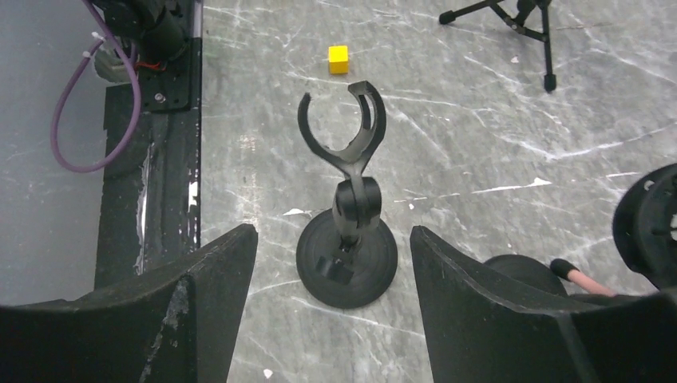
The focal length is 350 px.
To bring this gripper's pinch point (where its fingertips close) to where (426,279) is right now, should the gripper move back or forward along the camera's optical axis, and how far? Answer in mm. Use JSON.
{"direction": "back", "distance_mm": 30}

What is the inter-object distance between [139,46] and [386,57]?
0.320 m

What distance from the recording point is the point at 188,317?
8.8 centimetres

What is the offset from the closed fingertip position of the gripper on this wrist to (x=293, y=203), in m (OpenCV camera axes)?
(-0.057, -0.002, 0.273)

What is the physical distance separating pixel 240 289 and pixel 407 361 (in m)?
0.300

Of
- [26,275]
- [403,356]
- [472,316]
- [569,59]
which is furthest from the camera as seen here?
[569,59]

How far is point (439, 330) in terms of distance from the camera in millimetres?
104

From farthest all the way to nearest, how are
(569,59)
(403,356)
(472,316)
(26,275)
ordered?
(569,59) > (26,275) > (403,356) > (472,316)

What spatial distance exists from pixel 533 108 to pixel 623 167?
0.129 m

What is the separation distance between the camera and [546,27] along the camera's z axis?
1.398ft

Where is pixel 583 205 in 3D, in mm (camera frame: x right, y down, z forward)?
(289, 19, 415)

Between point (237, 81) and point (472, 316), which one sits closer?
point (472, 316)

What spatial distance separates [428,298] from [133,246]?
1.313 ft

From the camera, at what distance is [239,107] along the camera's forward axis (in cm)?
46.2

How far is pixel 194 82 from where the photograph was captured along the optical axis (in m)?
0.471

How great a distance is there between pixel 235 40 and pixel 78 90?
0.731ft

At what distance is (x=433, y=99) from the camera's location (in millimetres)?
461

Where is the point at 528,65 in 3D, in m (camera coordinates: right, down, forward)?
(0.253, -0.172, 0.474)

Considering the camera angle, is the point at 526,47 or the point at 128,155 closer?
the point at 128,155

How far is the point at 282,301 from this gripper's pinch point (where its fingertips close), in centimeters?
27.1

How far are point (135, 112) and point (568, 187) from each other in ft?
1.756

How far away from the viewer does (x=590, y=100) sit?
1.499 feet

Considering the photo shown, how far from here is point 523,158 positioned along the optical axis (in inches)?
17.10

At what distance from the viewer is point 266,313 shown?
15.18 inches

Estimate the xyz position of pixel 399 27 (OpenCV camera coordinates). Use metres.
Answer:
(0.079, -0.233, 0.495)

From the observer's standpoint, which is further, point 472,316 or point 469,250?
point 469,250

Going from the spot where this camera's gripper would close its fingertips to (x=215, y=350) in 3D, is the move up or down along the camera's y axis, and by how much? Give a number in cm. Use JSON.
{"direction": "down", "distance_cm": 3.1}
